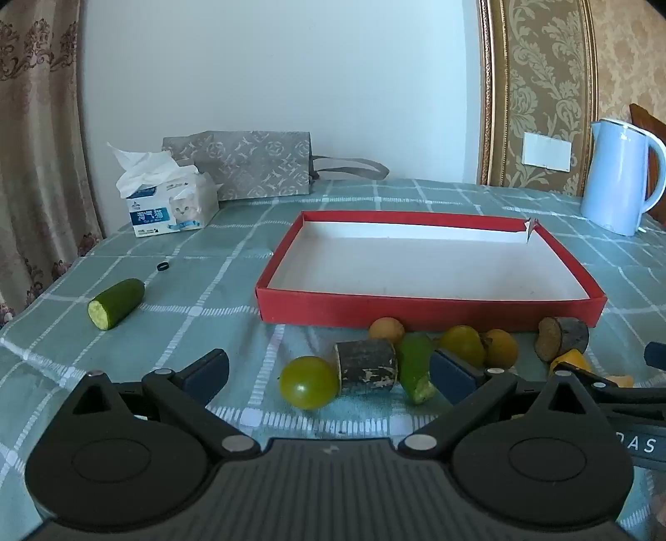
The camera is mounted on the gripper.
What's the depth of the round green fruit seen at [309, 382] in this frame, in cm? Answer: 16.8
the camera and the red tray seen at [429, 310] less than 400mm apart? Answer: yep
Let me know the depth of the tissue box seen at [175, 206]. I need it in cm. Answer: 42.5
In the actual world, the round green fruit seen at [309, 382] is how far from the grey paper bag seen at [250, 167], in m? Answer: 0.469
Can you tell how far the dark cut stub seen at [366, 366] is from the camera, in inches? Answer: 6.9
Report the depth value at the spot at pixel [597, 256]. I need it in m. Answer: 0.350
